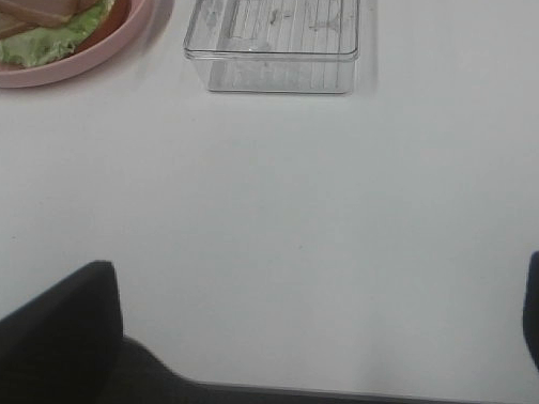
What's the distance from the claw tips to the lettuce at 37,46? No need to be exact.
41 cm
